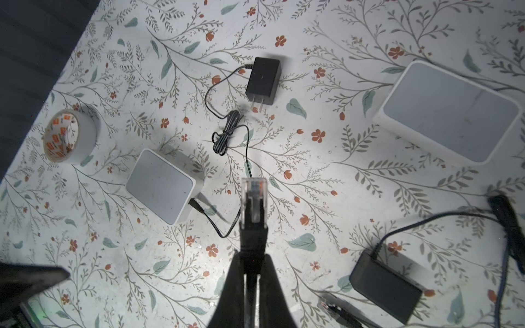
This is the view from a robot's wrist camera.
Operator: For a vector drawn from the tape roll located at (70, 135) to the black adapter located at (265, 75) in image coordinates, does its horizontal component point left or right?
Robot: right
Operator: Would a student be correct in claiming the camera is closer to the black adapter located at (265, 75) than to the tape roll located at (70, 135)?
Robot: yes
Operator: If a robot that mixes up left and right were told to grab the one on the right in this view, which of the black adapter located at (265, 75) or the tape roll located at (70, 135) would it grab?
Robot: the tape roll
